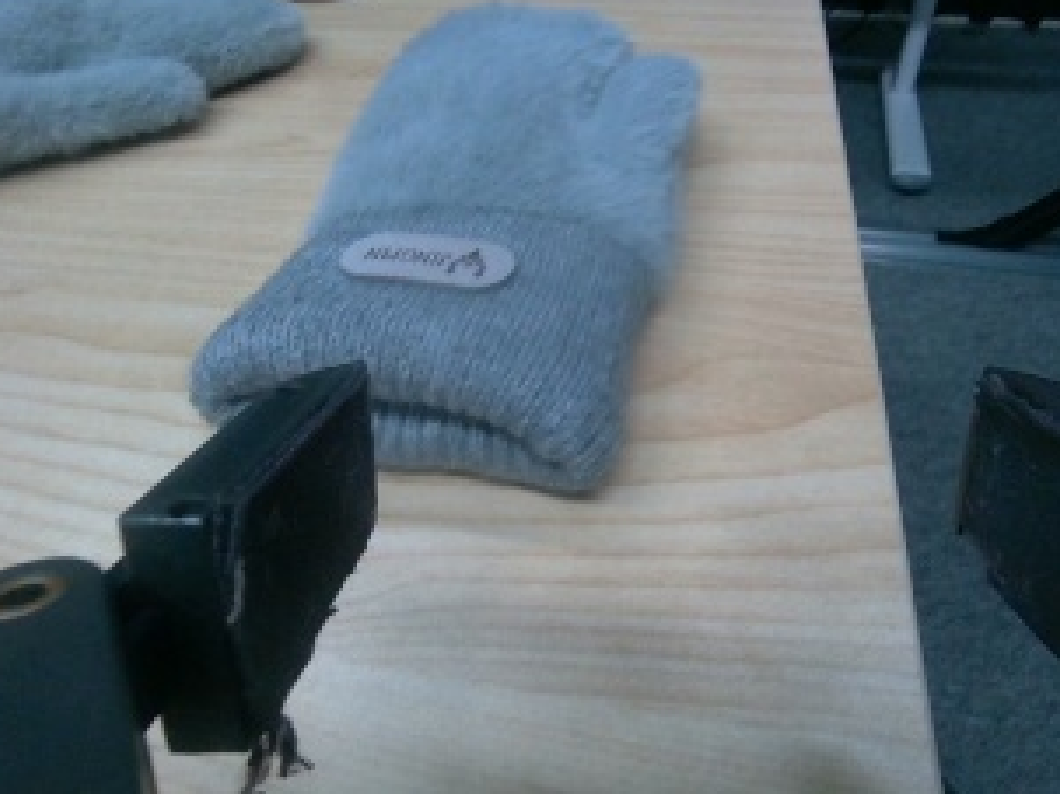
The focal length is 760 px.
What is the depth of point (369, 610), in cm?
13.7
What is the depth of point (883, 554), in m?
0.143
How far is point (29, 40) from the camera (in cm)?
26.3
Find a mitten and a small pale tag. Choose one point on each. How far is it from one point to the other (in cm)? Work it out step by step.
Mitten: at (474, 278), depth ≈ 15.4 cm
Small pale tag: at (428, 260), depth ≈ 15.8 cm
Offset across the image ≈ 1.1 cm
Depth offset = 15.8 - 15.4 = 0.4 cm
Straight-line distance = sqrt(offset across the image^2 + depth offset^2) = sqrt(1.1^2 + 0.4^2) = 1.2 cm
